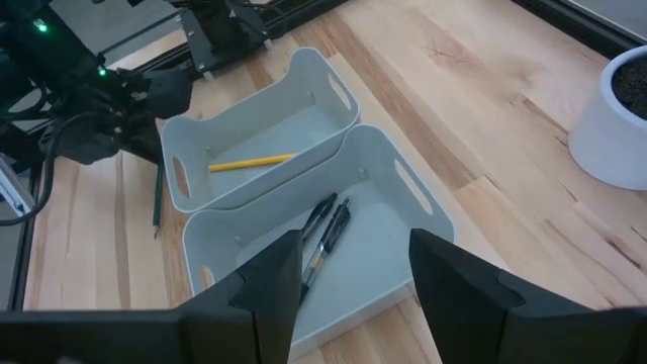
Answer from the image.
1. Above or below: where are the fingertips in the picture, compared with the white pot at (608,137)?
below
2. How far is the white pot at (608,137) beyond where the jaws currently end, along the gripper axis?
around 163 mm
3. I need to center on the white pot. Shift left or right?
right
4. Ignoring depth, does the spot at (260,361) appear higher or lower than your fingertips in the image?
lower
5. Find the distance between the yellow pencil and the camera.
around 411 mm
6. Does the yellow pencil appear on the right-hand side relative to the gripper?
no
